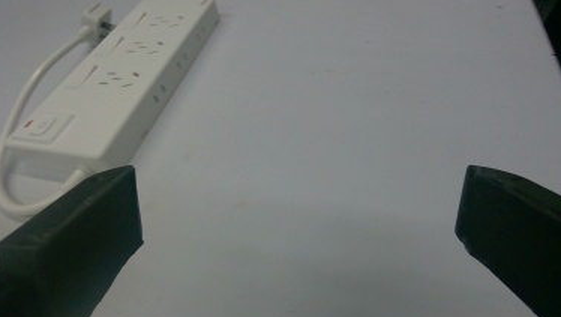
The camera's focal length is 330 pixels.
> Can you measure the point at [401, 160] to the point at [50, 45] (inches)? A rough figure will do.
15 in
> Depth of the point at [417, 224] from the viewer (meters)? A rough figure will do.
0.18 m
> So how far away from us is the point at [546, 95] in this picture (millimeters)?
233 mm
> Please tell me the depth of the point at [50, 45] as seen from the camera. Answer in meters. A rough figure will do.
0.36 m
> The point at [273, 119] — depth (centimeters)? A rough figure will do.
24 cm
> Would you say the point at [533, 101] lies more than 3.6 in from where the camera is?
yes
